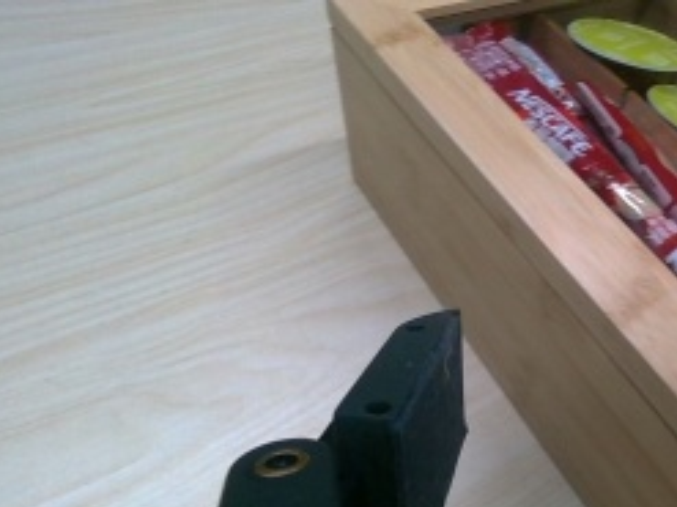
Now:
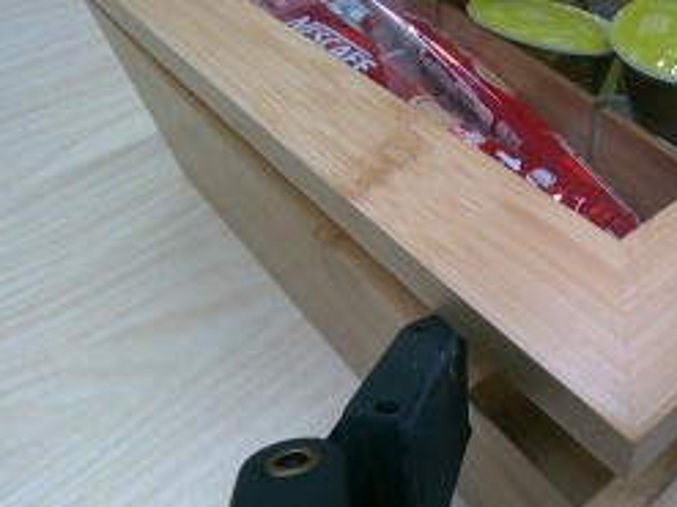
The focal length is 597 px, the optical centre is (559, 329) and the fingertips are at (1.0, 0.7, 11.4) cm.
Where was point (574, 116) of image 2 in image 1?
out of view
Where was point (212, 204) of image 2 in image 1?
[378, 211]
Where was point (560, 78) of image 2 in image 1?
out of view
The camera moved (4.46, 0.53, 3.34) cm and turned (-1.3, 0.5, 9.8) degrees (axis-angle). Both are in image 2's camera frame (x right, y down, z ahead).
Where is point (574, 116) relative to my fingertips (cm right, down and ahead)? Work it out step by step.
Same point in image 1: out of view, so can't triangulate
Estimated depth ≈ 16.3 cm
Right of the camera = (x - centre x) * depth / focal length = (574 - 559) * 16.3 / 597 = 0.4 cm
Down from the camera = (y - centre y) * depth / focal length = (116 - 329) * 16.3 / 597 = -5.8 cm
From the fingertips = (right, down, depth) - fingertips = (0.4, -5.8, 16.3) - (1.0, 0.7, 11.4) = (-0.6, -6.5, 4.9) cm
Between the fingers? no
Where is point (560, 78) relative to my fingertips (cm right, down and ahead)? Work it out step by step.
Same point in image 1: out of view, so can't triangulate
Estimated depth ≈ 16.5 cm
Right of the camera = (x - centre x) * depth / focal length = (560 - 559) * 16.5 / 597 = 0.0 cm
Down from the camera = (y - centre y) * depth / focal length = (78 - 329) * 16.5 / 597 = -6.9 cm
From the fingertips = (right, down, depth) - fingertips = (0.0, -6.9, 16.5) - (1.0, 0.7, 11.4) = (-1.0, -7.6, 5.1) cm
Between the fingers? no
